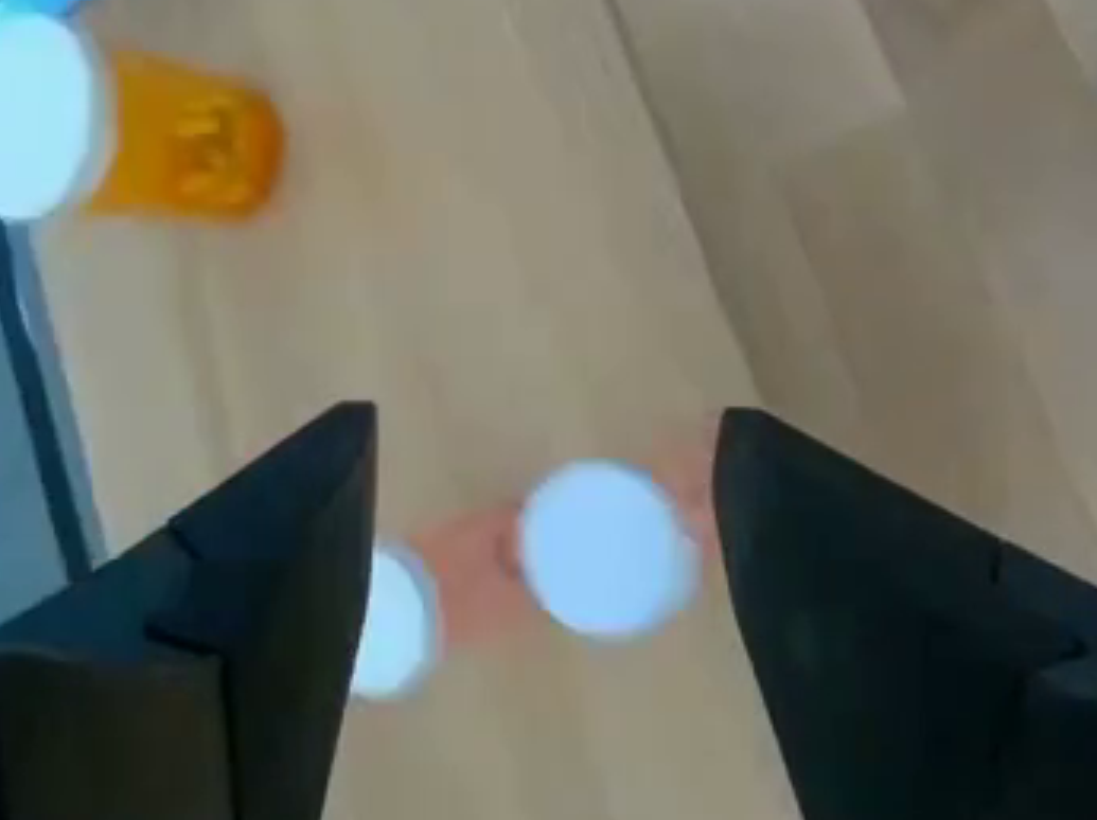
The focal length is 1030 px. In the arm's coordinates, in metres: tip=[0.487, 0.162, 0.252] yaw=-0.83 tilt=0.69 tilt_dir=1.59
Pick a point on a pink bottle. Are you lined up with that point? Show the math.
Pink bottle: at (599, 551)
Going straight down, the gripper lands at: (920, 393)
Error right in the image ≈ -0.018 m
Error up in the image ≈ -0.019 m
Image right, in the arm's axes = (cos(yaw), sin(yaw)) = (cos(-0.83), sin(-0.83)) = (0.675, -0.738)
Image up, in the arm's axes = (-sin(yaw), cos(yaw)) = (0.738, 0.675)
Move = error right × image right + error up × image up = -0.018 × (0.675, -0.738) + (-0.019) × (0.738, 0.675) = (-0.026, 0.000) m
Goal = tip + move = (0.487, 0.162) + (-0.026, 0.000) = (0.461, 0.162) m
Distance to move = √((-0.026)² + 0.000²) = 0.026 m
Lined up (within 0.02 m)? 0.026 ≥ 0.02, so no
